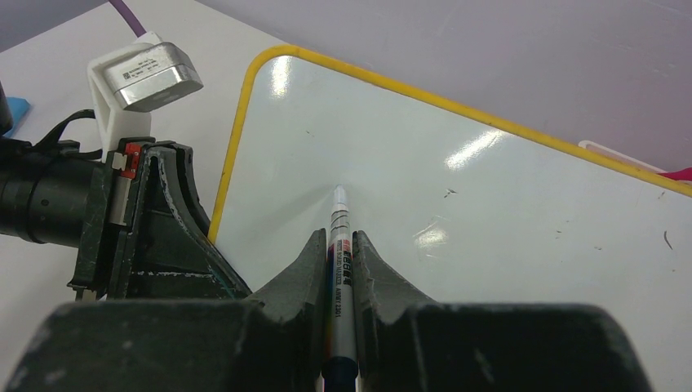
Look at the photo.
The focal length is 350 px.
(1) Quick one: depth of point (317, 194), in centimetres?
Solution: 22.2 centimetres
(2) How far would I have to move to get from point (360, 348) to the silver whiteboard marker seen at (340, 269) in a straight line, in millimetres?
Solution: 30 millimetres
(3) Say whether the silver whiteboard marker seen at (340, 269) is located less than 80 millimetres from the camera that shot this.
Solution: no
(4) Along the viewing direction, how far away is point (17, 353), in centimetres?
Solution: 30.1 centimetres
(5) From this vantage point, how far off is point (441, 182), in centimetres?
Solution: 21.7 centimetres
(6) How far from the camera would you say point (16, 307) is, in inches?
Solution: 12.5 inches
